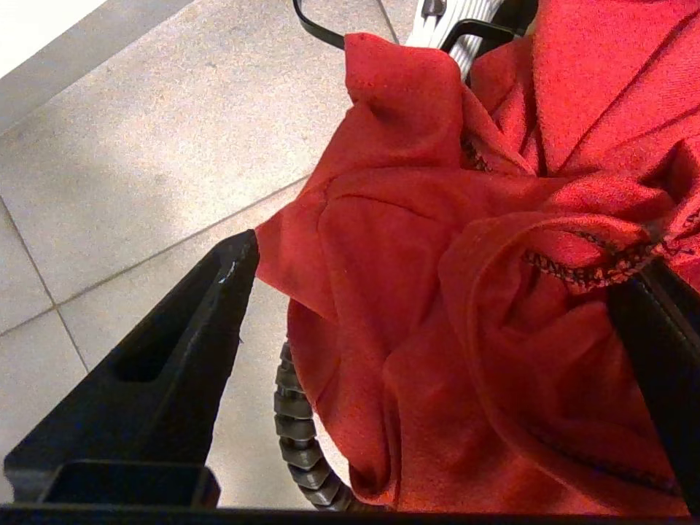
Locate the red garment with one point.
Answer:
[447, 350]

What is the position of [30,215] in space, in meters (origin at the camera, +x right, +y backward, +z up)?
(-0.471, -0.729, 0.069)

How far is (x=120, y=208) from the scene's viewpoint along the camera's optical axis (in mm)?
689

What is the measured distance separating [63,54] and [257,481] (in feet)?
2.130

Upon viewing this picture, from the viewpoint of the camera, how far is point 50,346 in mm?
738

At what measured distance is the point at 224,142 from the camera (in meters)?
0.638

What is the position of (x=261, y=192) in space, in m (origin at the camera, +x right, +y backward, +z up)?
(-0.116, -0.630, 0.092)

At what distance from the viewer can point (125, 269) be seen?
0.696 metres

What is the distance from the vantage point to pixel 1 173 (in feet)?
2.415

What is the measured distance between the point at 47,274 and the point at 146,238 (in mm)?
177

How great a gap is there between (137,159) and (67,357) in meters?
0.319

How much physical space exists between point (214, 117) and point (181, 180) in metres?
0.095

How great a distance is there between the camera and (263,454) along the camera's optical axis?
693mm

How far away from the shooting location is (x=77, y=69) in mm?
679

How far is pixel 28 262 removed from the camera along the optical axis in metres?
0.738
